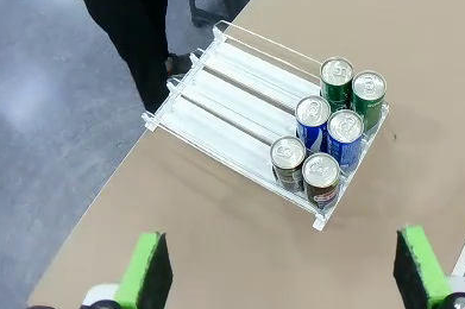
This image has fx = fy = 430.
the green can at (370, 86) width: 45 mm
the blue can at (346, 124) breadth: 47 mm
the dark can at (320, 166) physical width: 48 mm
